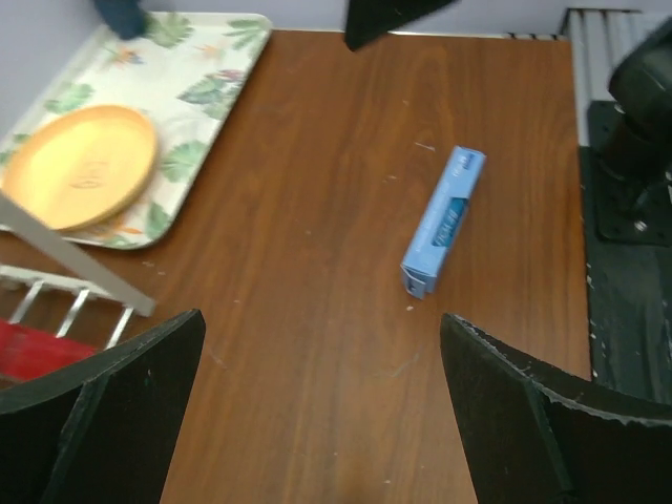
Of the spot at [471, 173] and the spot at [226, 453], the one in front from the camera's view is the spot at [226, 453].
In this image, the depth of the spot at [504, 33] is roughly 62.7 cm.
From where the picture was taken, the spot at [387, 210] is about 45.7 cm away.
